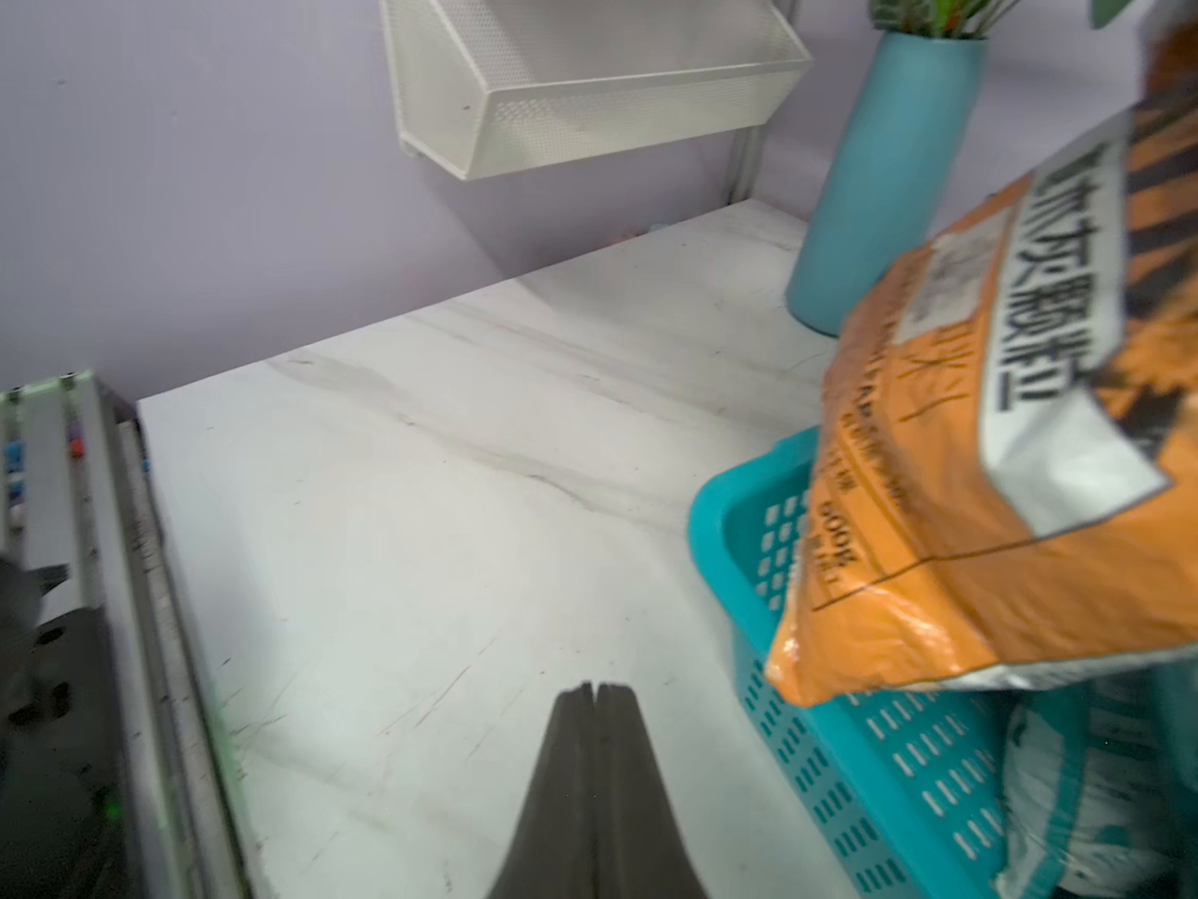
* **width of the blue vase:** 0.08 metres.
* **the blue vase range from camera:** 0.38 metres.
